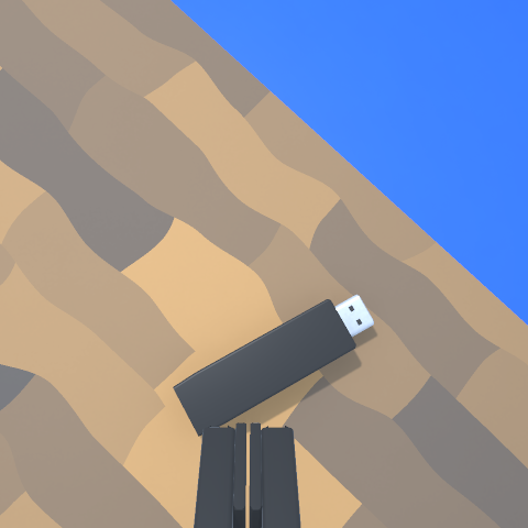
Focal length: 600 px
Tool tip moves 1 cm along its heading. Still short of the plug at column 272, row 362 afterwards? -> yes
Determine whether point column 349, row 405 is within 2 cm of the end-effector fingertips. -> no
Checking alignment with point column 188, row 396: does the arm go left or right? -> Looks like left.
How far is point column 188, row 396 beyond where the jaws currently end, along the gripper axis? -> 2.7 cm along the approach axis.
